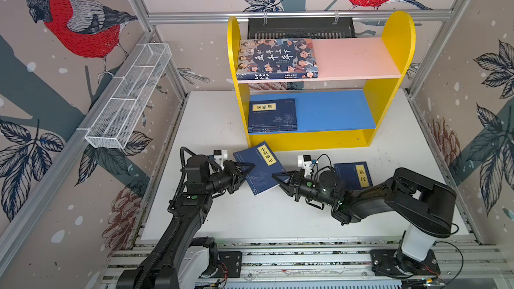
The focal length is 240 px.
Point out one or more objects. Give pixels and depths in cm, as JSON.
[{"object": "blue book under colourful book", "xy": [268, 115], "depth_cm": 92.8}, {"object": "colourful illustrated thick book", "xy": [259, 58], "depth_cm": 72.3}, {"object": "horizontal aluminium frame bar", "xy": [419, 14], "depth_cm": 93.7}, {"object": "aluminium base rail", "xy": [273, 271], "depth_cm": 73.5}, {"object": "white wire mesh basket", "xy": [111, 127], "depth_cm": 70.6}, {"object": "black vent panel", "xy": [275, 28], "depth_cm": 95.5}]
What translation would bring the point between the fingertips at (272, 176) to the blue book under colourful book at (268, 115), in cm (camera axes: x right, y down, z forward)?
-2.2, -19.6, 14.8
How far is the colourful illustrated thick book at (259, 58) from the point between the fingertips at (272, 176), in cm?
37.6
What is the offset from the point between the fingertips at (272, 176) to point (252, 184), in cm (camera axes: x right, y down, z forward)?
-6.2, 1.8, -2.8
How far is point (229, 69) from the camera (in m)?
0.66
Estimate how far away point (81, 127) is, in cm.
64.1
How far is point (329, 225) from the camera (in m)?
0.83
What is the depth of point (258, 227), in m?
0.82
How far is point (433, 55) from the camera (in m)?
1.08
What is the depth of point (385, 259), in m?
0.74
